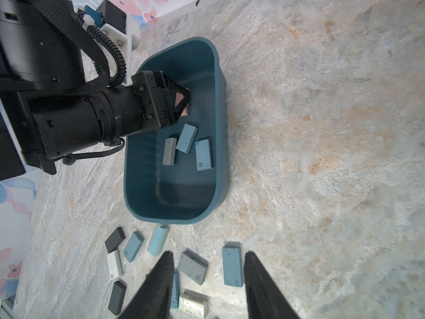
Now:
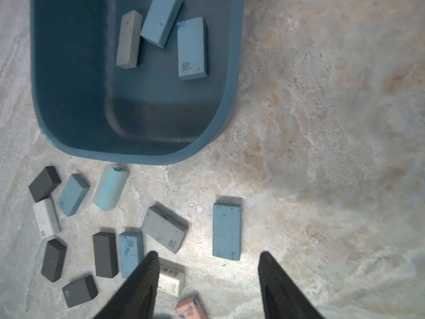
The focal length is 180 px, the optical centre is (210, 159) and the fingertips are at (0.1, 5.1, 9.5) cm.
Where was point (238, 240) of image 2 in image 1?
[240, 271]
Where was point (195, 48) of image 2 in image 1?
[205, 154]
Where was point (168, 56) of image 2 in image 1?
[190, 157]
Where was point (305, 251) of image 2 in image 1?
[284, 278]
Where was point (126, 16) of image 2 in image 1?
[168, 140]
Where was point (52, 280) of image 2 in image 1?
[115, 314]
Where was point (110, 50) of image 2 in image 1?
[159, 156]
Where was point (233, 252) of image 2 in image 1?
[237, 280]
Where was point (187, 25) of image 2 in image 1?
[200, 143]
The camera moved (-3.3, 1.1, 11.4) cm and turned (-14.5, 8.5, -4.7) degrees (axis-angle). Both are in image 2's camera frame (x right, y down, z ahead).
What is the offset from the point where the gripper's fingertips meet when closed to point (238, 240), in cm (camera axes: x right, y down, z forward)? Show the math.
In image 1: (240, 271)
Lens distortion: small
Without the rotation = (240, 271) rotated by (14.5, -8.5, 4.7) degrees = (205, 215)
Parallax in x = 205 - 238 = -33 px
Pixels from centre = 205 - 210 = -5 px
Depth = (focal length * move right - pixels from centre * move ahead) / parallax = (180 * (-3.3) - (-5) * 11.4) / (-33) = (-594 - (-57)) / (-33) = -537 / (-33) = 16.3 cm
Right of the camera ~ 2.6 cm
Down from the camera ~ 6.9 cm
Offset = (right, down, depth) - fingertips = (2.6, 6.9, 16.3) - (0.1, 5.1, 9.5) = (2.5, 1.8, 6.8) cm
Between the fingers? no
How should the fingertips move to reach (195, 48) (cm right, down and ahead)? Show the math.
In image 1: (205, 154)
Lens distortion: small, but non-square pixels can throw off triangulation
Depth ~ 15.6 cm
Right of the camera ~ -1.3 cm
Down from the camera ~ -9.0 cm
Offset = (right, down, depth) - fingertips = (-1.3, -9.0, 15.6) - (0.1, 5.1, 9.5) = (-1.4, -14.1, 6.1) cm
Between the fingers? no
